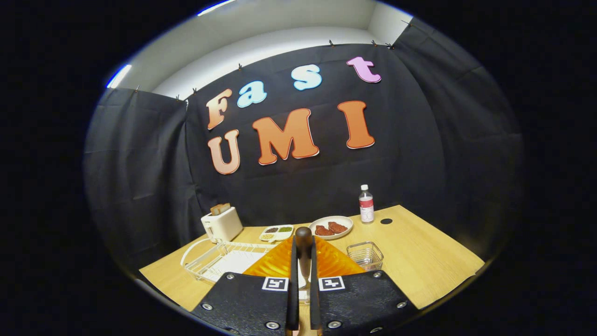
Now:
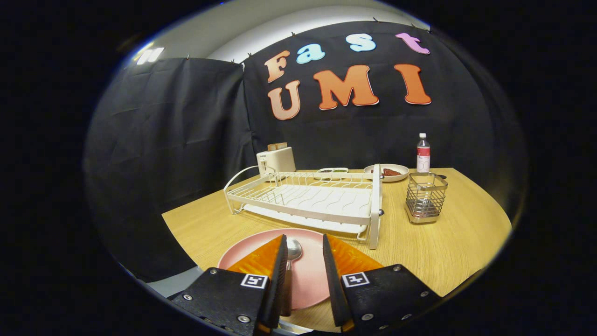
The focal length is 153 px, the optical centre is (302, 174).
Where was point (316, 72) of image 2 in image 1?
[255, 119]
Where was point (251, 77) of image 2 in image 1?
[193, 120]
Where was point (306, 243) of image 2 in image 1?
hidden
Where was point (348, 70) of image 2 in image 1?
[288, 116]
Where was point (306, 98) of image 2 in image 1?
[245, 150]
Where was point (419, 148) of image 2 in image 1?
[362, 201]
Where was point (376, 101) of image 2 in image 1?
[316, 151]
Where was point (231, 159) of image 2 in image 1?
[178, 214]
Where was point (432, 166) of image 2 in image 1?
[377, 209]
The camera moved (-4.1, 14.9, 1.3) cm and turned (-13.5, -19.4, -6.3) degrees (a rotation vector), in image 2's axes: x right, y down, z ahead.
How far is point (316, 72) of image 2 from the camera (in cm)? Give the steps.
Same point in image 1: (255, 119)
Lens distortion: too large to triangulate
Depth by eye ~ 72.8 cm
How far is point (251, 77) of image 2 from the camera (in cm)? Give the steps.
Same point in image 1: (193, 120)
Lens distortion: too large to triangulate
Depth by eye ~ 98.7 cm
